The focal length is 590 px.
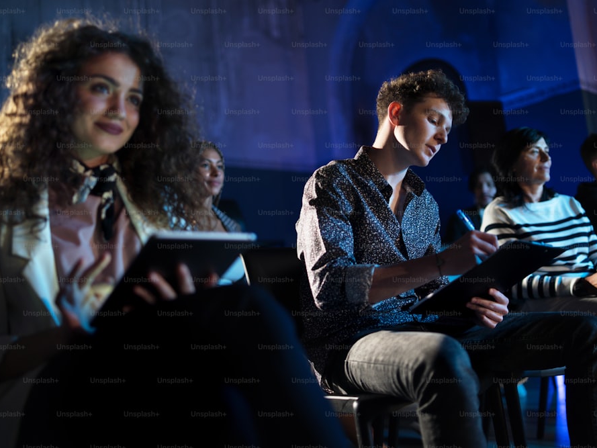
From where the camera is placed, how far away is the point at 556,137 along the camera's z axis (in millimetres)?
5014

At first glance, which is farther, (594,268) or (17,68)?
(594,268)

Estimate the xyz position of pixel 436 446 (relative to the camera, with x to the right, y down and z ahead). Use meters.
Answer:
(0.27, 0.43, 1.15)

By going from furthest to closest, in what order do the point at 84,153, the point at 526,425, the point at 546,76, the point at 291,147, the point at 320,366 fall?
the point at 291,147, the point at 546,76, the point at 526,425, the point at 320,366, the point at 84,153

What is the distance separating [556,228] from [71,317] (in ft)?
6.38

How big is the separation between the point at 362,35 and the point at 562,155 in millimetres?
2502

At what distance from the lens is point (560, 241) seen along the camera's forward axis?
2.30 meters

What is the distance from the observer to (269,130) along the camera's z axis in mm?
5858

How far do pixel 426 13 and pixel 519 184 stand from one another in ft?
13.8

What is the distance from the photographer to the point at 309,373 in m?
0.99

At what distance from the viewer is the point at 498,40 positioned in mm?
5435

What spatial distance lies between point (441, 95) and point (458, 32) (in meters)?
4.63

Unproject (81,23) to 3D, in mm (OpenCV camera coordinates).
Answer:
(-435, -401, 1195)

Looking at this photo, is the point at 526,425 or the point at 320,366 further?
the point at 526,425

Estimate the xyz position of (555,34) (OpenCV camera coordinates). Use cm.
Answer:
(216, -159, 494)

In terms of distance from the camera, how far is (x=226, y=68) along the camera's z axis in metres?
5.58

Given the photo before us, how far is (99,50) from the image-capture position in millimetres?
1136

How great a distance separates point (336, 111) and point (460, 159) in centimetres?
139

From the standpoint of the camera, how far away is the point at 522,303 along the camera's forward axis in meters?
2.23

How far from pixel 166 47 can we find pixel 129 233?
4.39 metres

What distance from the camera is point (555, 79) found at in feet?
16.4

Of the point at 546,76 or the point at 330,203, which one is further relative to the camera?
the point at 546,76

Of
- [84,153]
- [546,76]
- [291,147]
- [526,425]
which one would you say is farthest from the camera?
[291,147]
